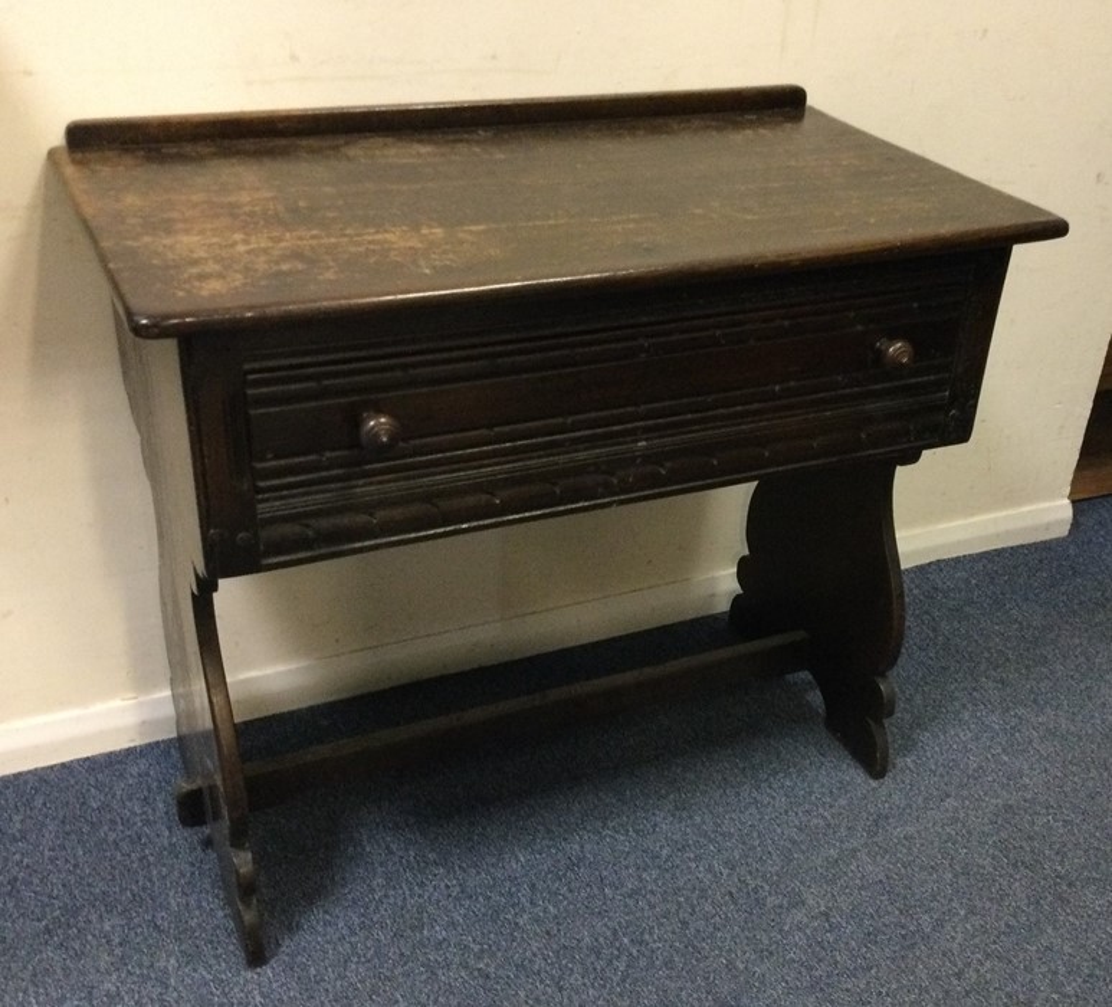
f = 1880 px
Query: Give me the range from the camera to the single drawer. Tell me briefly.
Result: The camera is 1.70 m from the single drawer.
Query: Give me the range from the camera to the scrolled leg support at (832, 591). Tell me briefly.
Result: The camera is 2.23 m from the scrolled leg support at (832, 591).
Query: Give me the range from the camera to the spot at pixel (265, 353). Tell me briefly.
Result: The camera is 1.55 m from the spot at pixel (265, 353).
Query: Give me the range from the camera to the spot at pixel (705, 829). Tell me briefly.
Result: The camera is 2.11 m from the spot at pixel (705, 829).
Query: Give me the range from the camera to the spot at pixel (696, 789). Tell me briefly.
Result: The camera is 2.17 m from the spot at pixel (696, 789).
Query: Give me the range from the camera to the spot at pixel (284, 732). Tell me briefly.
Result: The camera is 2.24 m from the spot at pixel (284, 732).
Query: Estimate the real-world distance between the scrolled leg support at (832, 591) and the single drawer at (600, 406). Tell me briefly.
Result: 0.64 m or so.
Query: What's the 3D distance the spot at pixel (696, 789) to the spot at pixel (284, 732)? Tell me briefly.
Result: Close to 0.50 m.
